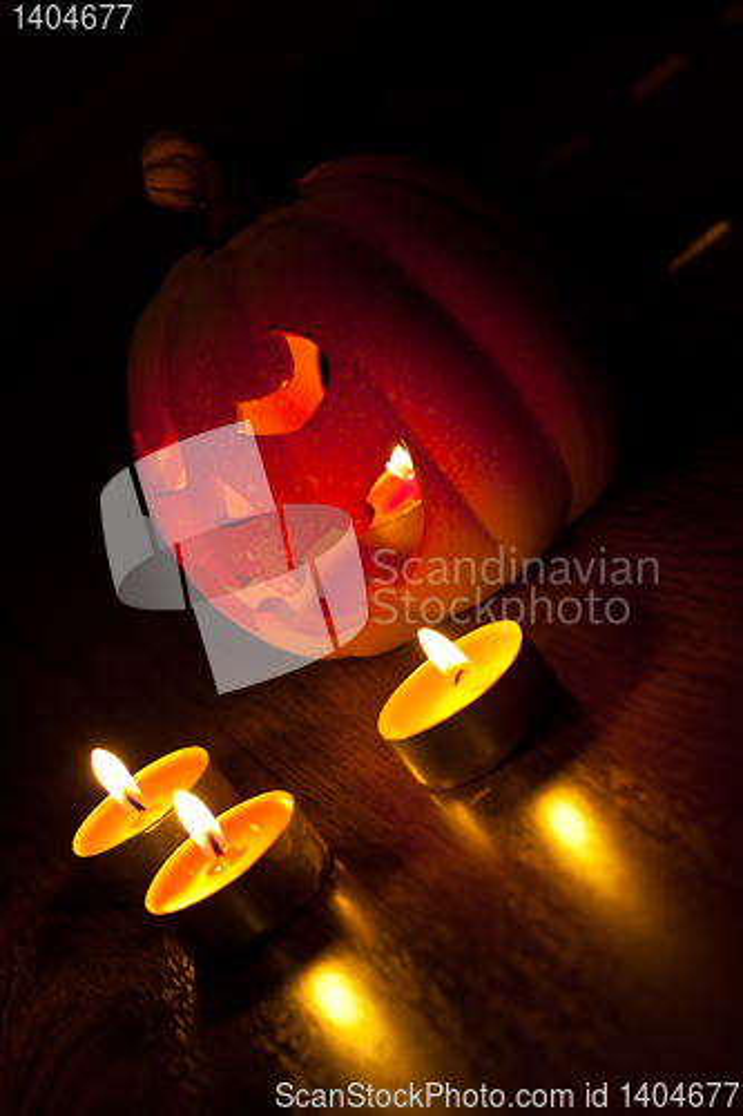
<question>Find the true width of the carved pumpkin. Report lengths in meters.</question>
<answer>0.13</answer>
<question>Would a 0.06 m slot accommodate the lit tealight candle @ (237, 873) widthwise? Write 1 for yes and 0 for no.</question>
<answer>1</answer>
<question>How long is the carved eye hole @ (288, 389) in actual size, in meters?</question>
<answer>0.03</answer>
<question>What is the real-world size of the pumpkin stem at its longest, in meters?</question>
<answer>0.03</answer>
